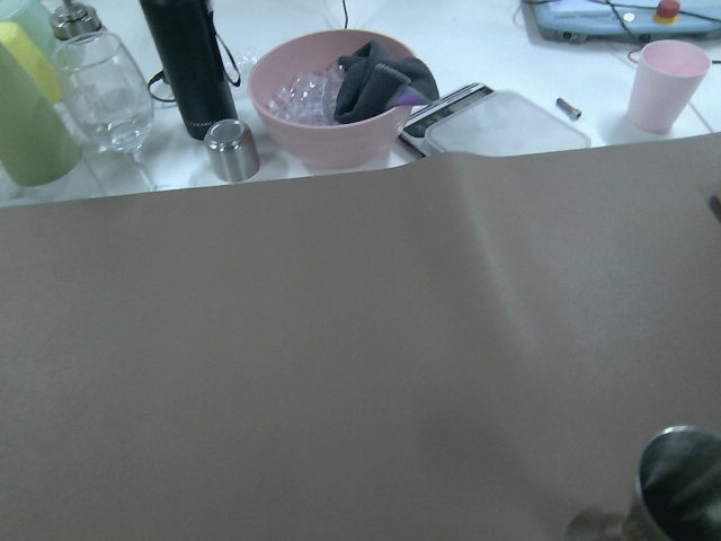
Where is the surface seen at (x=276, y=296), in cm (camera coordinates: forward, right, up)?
(40.1, -6.5, -1.8)

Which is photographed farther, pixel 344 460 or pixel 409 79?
pixel 409 79

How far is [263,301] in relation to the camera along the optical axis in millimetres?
399

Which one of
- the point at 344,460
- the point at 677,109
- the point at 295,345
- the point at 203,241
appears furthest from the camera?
the point at 677,109

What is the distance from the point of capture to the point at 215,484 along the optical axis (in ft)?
1.041

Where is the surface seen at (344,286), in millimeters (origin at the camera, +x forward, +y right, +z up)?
(403, -13, -10)

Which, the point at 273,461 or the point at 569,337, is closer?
the point at 273,461

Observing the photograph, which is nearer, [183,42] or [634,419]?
[634,419]

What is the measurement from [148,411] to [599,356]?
1.001 feet

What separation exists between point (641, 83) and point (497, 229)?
339mm

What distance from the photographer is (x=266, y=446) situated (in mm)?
329

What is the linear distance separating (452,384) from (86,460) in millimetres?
239

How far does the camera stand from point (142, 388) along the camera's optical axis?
360mm

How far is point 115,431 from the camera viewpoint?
342 millimetres

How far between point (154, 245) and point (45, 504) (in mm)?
207

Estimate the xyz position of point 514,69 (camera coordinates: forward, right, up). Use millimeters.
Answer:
(752, 220, 293)

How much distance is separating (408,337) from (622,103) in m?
0.514

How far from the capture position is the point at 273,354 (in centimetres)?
37.0

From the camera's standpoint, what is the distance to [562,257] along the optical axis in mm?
407

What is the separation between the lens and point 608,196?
1.453 feet

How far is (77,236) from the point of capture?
1.486 feet

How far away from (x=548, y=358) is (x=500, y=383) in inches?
1.51

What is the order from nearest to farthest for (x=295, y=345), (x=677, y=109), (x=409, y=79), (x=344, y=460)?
(x=344, y=460)
(x=295, y=345)
(x=409, y=79)
(x=677, y=109)
